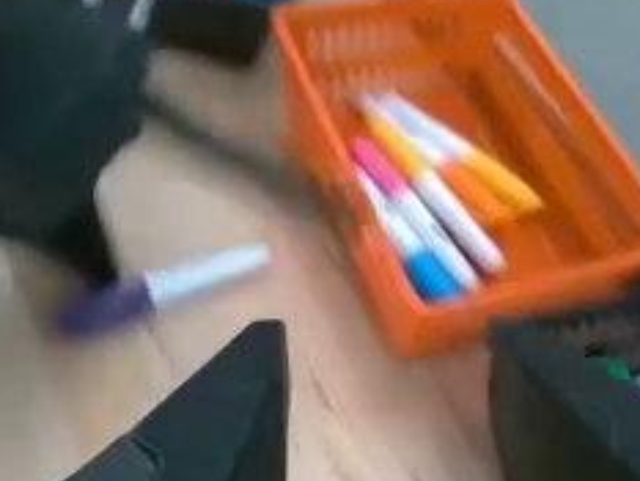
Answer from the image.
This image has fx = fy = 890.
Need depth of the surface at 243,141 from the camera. approx. 39.6 cm
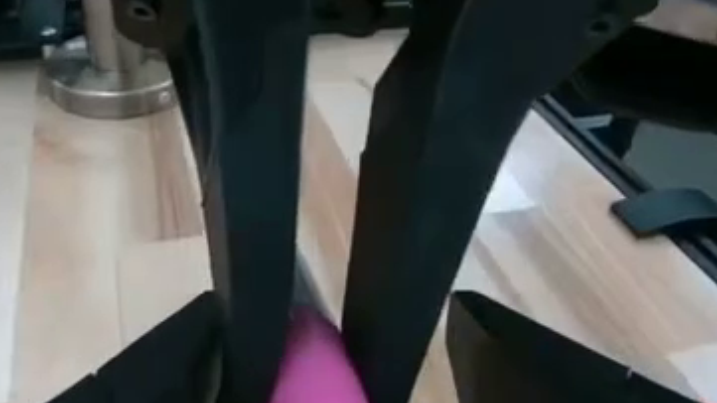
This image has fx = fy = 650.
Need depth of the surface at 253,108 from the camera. approx. 7.7 cm
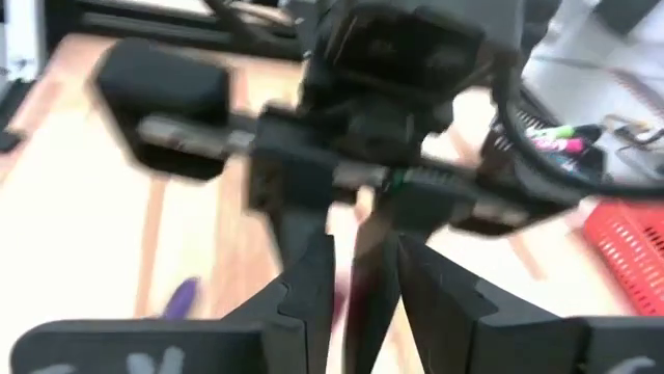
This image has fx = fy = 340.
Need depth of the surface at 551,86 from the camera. approx. 298.9 cm
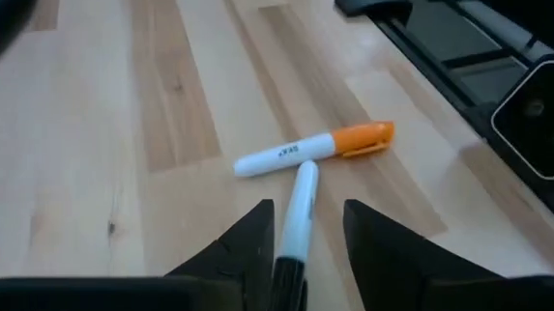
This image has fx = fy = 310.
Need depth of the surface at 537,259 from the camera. approx. 13.2 cm
